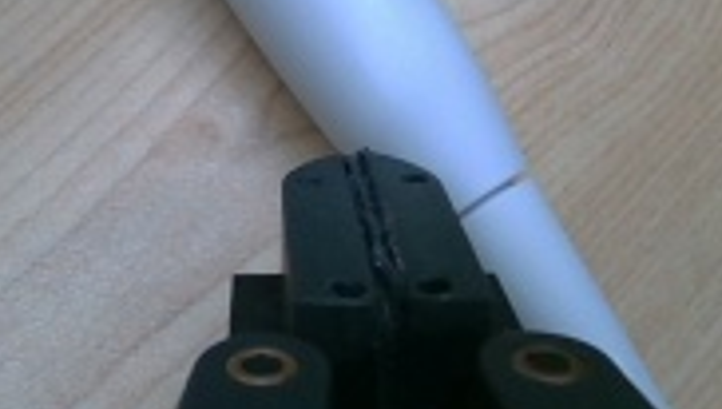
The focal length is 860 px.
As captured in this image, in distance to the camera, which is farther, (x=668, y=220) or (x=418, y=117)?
(x=668, y=220)

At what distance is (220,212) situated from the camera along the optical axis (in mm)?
122

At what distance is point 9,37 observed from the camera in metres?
0.122

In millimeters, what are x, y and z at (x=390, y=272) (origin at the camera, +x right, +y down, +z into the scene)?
(2, 6, 82)

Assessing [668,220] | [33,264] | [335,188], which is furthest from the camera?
[668,220]

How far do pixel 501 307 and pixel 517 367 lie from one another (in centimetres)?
1.2

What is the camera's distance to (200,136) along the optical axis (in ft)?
0.409

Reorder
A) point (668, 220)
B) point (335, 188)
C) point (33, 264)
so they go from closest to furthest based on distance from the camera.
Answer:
point (335, 188), point (33, 264), point (668, 220)

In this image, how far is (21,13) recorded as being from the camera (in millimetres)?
124

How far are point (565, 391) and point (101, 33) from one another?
0.288 ft

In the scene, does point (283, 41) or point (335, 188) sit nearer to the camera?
point (335, 188)

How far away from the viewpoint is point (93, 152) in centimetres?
12.0

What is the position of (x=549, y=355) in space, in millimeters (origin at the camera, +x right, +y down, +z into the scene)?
(16, 13, 76)

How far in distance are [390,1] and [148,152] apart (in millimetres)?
40

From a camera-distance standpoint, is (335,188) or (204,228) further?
(204,228)

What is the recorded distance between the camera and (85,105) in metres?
0.122

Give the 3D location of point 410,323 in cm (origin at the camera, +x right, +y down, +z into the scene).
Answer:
(0.4, 1.0, 7.7)

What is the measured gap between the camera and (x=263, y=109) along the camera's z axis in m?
0.128

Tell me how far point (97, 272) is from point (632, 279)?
0.078 m

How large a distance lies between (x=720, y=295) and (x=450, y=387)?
2.84 inches

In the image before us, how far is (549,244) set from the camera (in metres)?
0.101

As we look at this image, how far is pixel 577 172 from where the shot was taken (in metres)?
0.136
